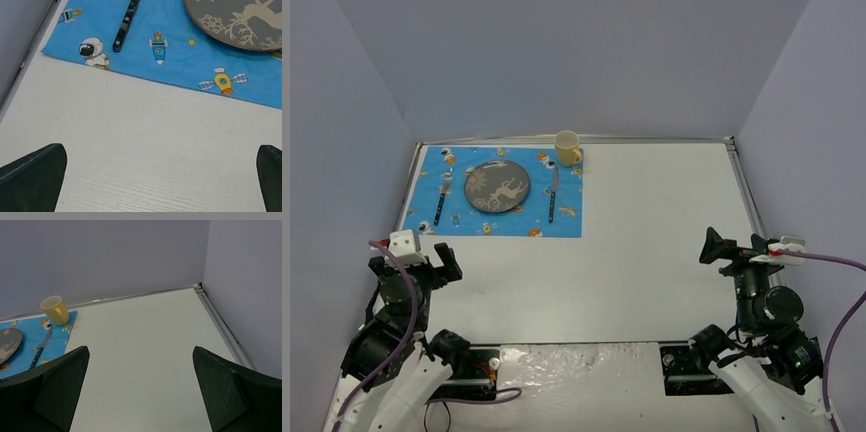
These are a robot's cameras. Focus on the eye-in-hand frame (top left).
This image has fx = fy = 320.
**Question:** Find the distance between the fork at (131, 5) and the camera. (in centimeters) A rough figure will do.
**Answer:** Depth: 51 centimeters.

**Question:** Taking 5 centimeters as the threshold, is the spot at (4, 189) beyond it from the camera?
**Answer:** Yes.

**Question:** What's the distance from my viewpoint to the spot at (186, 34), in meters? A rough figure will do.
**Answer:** 0.49 meters from the camera.

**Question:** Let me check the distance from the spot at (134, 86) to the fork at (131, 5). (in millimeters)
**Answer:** It's about 143 millimeters.

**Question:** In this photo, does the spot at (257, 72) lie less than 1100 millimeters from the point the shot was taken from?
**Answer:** Yes.

